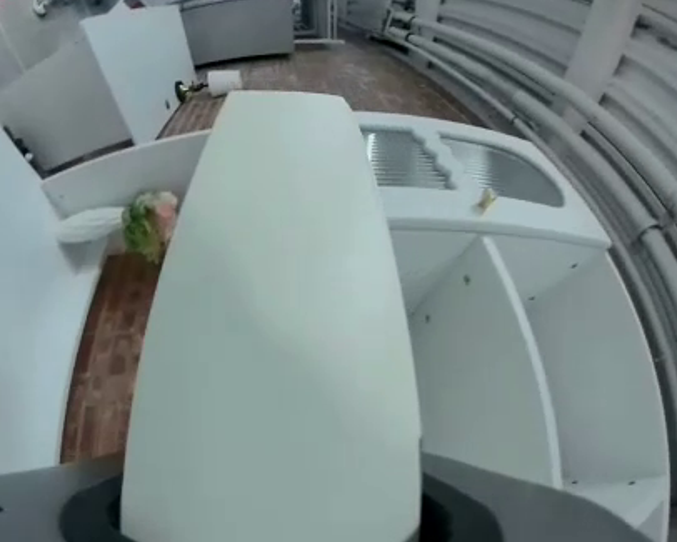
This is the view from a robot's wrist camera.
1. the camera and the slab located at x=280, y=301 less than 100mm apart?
Yes
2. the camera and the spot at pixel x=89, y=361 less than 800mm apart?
Yes
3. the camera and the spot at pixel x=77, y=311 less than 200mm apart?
No
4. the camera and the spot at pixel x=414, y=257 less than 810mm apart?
Yes
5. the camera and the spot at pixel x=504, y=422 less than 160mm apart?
No
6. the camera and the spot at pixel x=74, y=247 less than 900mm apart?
Yes
